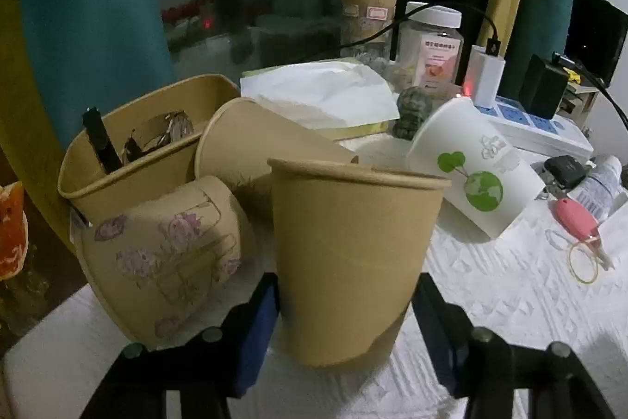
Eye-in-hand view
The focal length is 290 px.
<question>Which half of the photo would you search to find the white cup at (457, 143), right or left?</question>
<answer>right</answer>
<question>Tapping the white cup at (457, 143) on its left edge sends it which way, away from the centre or toward the centre of the image?</question>
<answer>away from the centre</answer>
<question>Cropping away the lower part of the picture bit by bit, which of the white cup at (457, 143) or the brown paper cup at (351, 229) is the last to remain?</question>
<answer>the white cup</answer>
